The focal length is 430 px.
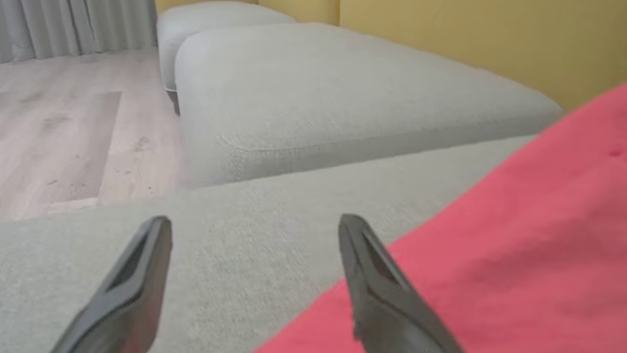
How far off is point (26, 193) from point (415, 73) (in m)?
1.072

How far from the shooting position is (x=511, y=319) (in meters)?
0.196

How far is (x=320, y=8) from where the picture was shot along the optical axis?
1.711 m

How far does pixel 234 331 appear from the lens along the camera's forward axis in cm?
20.9

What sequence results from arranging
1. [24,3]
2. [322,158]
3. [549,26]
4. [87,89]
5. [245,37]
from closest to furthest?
1. [322,158]
2. [549,26]
3. [245,37]
4. [87,89]
5. [24,3]

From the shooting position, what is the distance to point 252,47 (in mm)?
1040

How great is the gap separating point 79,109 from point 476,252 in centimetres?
200.8

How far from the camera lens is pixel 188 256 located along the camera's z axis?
267 millimetres

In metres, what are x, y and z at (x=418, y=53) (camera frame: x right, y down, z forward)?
(0.226, -0.270, 0.997)

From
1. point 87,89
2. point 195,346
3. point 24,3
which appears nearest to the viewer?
point 195,346

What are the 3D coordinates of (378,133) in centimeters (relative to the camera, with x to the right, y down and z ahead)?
(8.6, -5.8, 60.8)

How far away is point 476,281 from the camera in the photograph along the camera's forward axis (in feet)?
0.678

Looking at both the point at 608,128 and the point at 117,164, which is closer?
the point at 608,128

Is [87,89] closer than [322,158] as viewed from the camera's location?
No

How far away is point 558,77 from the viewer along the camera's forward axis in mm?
778

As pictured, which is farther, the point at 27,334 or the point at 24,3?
the point at 24,3

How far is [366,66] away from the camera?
81.4 centimetres

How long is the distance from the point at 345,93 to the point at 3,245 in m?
0.512

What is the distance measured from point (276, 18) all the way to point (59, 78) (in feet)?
4.868

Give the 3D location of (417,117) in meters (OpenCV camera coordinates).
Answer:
(0.143, -0.082, 0.637)

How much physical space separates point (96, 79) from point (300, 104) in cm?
212.9

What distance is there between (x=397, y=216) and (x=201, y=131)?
450 millimetres

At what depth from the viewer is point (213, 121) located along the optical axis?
665 mm
